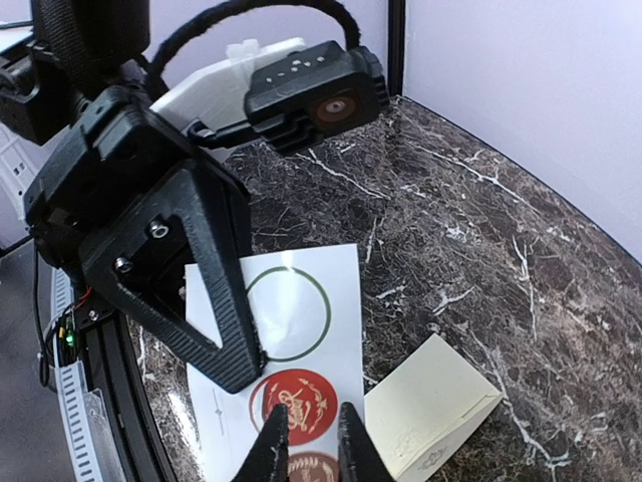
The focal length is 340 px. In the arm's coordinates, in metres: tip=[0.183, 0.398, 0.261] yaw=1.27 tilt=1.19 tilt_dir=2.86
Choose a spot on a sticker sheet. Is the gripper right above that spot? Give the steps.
Sticker sheet: pixel (304, 293)
Where the gripper would land: (315, 426)
Error right in the picture ≈ -0.003 m
Error up in the picture ≈ 0.039 m
Picture right, in the arm's axes = (cos(yaw), sin(yaw)) = (cos(1.27), sin(1.27)) = (0.296, 0.955)
Picture up, in the arm's axes = (-sin(yaw), cos(yaw)) = (-0.955, 0.296)
Move = error right × picture right + error up × picture up = -0.003 × (0.296, 0.955) + 0.039 × (-0.955, 0.296) = (-0.038, 0.009) m
New position = tip + move = (0.183, 0.398) + (-0.038, 0.009) = (0.145, 0.407) m
Length of the move = √((-0.038)² + 0.009²) = 0.039 m
Lined up (within 0.02 m)? 0.039 ≥ 0.02, so no
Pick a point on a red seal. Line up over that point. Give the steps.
Red seal: pixel (308, 396)
Where the gripper would land: (315, 426)
Error right in the picture ≈ -0.002 m
Error up in the picture ≈ 0.010 m
Picture right, in the arm's axes = (cos(yaw), sin(yaw)) = (cos(1.27), sin(1.27)) = (0.296, 0.955)
Picture up, in the arm's axes = (-sin(yaw), cos(yaw)) = (-0.955, 0.296)
Move = error right × picture right + error up × picture up = -0.002 × (0.296, 0.955) + 0.010 × (-0.955, 0.296) = (-0.010, 0.001) m
New position = tip + move = (0.183, 0.398) + (-0.010, 0.001) = (0.173, 0.399) m
Length of the move = √((-0.010)² + 0.001²) = 0.010 m
Lined up before moving (within 0.02 m)? 0.010 < 0.02, so yes
